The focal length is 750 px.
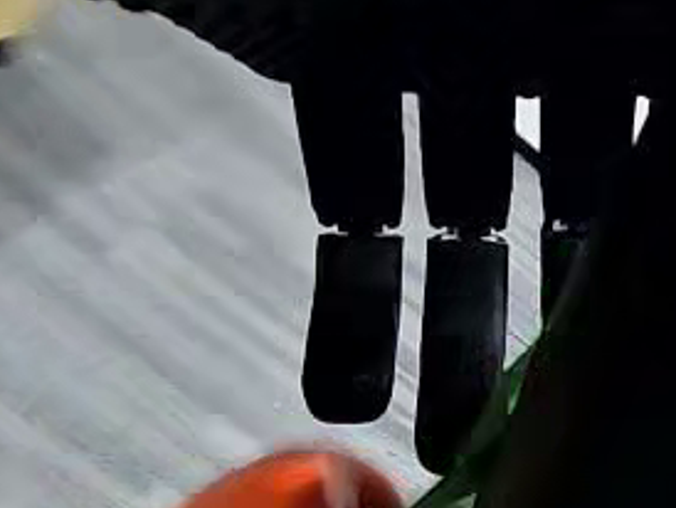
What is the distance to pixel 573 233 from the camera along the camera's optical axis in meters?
0.131

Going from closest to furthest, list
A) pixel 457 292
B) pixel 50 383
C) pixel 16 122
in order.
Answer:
pixel 457 292 < pixel 50 383 < pixel 16 122

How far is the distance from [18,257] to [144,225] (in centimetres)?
15.8

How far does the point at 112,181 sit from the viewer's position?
1112mm

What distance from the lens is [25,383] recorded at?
34.35 inches

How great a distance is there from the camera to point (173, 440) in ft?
2.951

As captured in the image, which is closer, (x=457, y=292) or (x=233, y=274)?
(x=457, y=292)

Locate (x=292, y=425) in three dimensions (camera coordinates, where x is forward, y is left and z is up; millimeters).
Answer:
(983, 53, -215)

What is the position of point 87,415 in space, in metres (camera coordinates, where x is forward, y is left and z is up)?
(0.878, 0.249, -0.170)

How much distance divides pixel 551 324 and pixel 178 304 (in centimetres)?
97.8

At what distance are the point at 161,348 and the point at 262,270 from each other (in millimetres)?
213

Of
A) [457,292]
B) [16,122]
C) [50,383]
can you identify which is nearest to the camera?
[457,292]

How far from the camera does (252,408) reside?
0.973m

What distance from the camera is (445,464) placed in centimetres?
13.2

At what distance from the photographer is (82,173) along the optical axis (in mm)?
1097

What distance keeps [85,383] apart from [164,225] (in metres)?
0.269

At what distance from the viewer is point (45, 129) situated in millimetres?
1116

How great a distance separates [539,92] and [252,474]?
4.34 inches

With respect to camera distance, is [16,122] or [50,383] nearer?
[50,383]

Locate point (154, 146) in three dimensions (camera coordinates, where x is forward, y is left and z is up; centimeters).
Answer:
(119.6, 24.8, 15.1)

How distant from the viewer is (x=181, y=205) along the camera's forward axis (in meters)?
1.143

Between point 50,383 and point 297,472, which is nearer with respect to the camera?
point 297,472

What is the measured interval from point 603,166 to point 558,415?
0.210 ft
